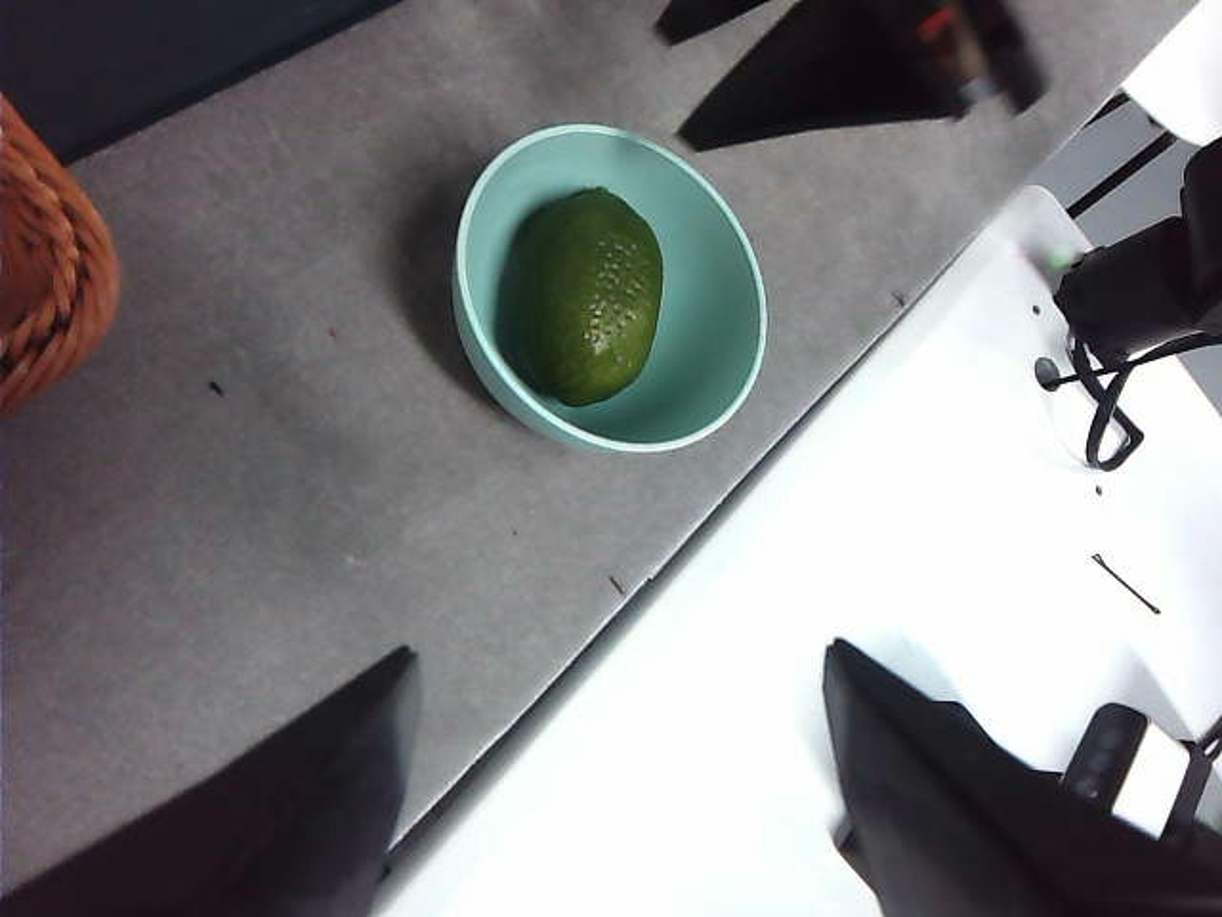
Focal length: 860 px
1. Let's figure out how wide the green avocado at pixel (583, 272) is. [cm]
5.9 cm.
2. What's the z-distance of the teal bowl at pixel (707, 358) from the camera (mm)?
345 mm.
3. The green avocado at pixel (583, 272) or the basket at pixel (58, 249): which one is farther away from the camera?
The green avocado.
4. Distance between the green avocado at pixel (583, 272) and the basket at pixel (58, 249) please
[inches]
6.1 in.
